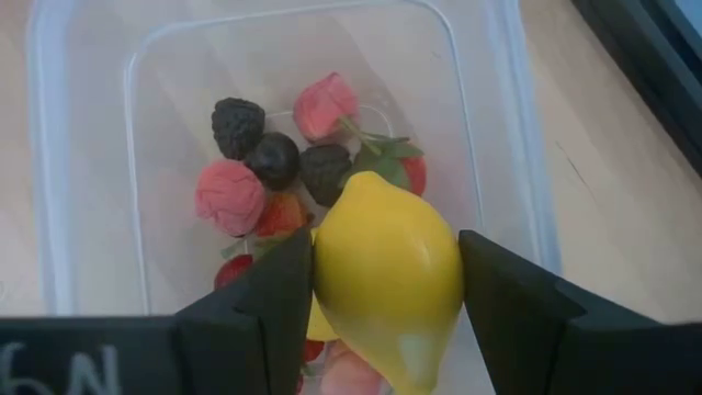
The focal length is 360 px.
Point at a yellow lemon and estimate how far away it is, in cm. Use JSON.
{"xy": [386, 273], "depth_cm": 9.0}
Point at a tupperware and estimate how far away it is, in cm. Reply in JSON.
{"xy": [77, 198], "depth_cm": 16.9}
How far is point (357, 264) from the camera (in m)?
0.092
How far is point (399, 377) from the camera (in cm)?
9.6
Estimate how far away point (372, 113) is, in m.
0.168
